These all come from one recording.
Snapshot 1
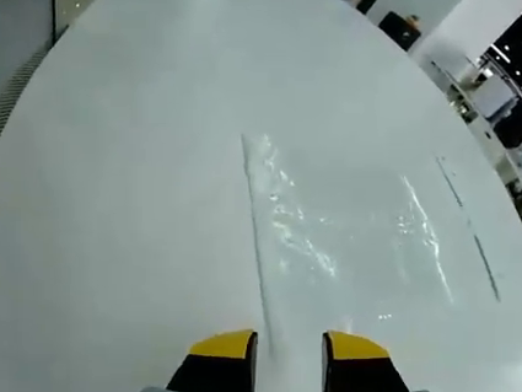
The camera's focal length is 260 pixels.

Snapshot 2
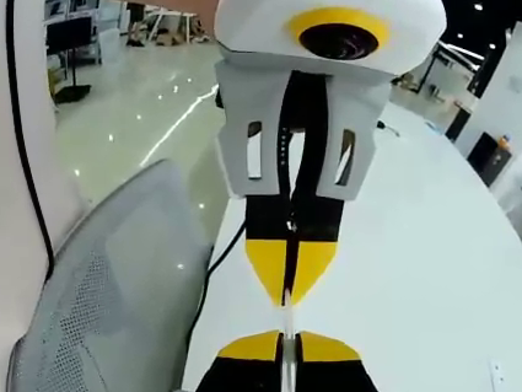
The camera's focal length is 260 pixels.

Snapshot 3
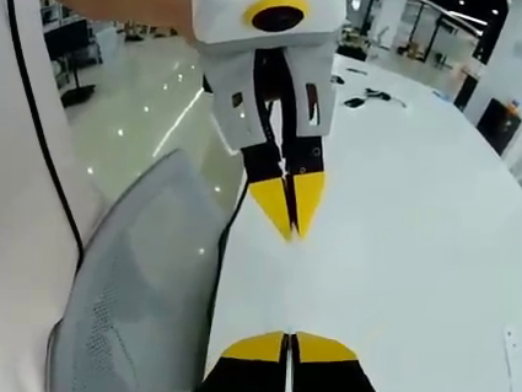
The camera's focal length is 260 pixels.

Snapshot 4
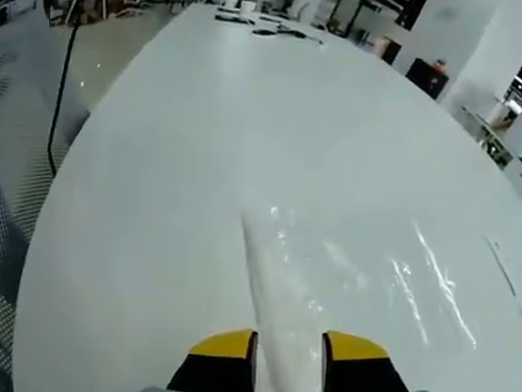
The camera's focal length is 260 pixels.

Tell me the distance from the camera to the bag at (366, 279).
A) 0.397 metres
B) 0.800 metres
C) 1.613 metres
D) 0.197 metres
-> D)
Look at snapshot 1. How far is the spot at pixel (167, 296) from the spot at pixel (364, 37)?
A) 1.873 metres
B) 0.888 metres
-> B)
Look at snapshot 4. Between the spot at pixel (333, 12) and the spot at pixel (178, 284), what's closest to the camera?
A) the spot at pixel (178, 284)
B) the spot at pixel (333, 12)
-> A)
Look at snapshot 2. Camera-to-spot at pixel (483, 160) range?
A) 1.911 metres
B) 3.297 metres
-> A)
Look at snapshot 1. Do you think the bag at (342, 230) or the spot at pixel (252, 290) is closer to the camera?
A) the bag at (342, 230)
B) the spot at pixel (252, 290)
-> B)
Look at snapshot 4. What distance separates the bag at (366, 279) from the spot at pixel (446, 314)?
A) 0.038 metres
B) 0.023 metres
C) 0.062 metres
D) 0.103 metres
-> D)
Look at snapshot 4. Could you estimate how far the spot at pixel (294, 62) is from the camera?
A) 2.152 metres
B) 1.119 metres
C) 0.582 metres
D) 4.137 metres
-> C)
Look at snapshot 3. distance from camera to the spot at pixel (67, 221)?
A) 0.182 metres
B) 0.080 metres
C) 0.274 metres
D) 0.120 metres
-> A)
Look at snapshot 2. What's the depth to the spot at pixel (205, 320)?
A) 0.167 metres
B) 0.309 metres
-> B)
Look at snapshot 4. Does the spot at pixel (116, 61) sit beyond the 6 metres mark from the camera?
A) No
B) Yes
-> A)
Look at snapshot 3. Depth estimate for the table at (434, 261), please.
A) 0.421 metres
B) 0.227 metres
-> A)
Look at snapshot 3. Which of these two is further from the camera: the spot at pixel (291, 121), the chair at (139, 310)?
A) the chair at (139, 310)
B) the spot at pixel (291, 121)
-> A)
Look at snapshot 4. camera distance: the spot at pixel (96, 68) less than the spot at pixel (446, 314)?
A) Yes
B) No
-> B)
